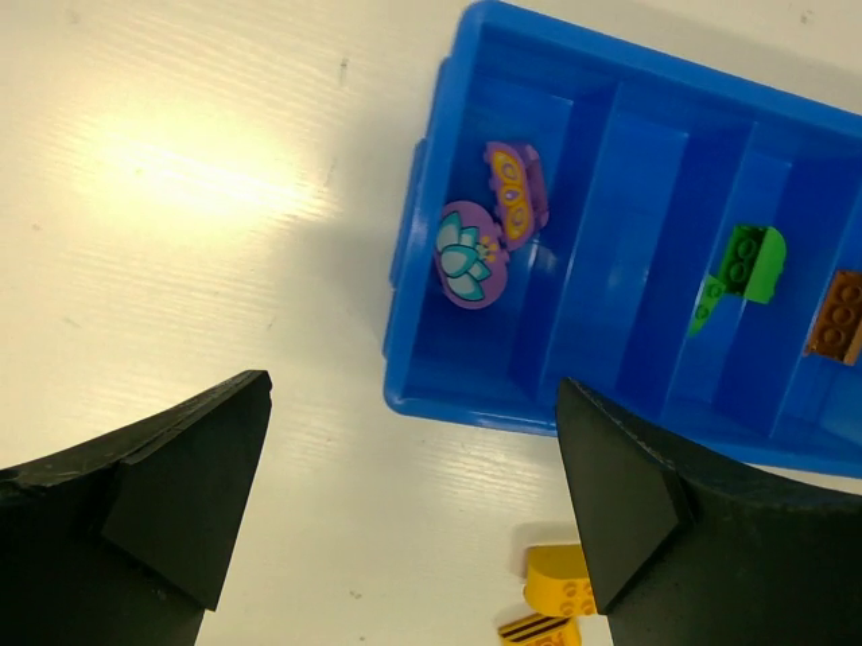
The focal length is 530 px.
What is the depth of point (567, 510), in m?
0.400
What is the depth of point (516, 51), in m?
0.259
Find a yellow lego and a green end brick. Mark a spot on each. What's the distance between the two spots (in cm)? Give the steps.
Yellow lego: pixel (558, 591), depth ≈ 37.0 cm
Green end brick: pixel (752, 265), depth ≈ 34.3 cm
Offset in the image plane ≈ 25.7 cm
Depth offset = 37.0 - 34.3 = 2.7 cm
Distance = √(offset in the image plane² + depth offset²) = √(25.7² + 2.7²) = 25.8 cm
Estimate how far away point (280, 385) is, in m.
0.343
